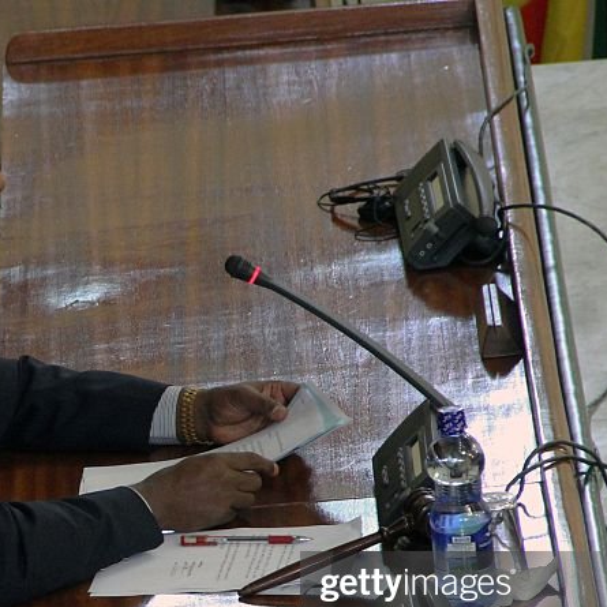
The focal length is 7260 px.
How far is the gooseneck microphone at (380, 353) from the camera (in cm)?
842.0
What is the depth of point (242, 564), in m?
8.29
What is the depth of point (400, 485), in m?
8.24
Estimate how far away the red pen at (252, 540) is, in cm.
833.3
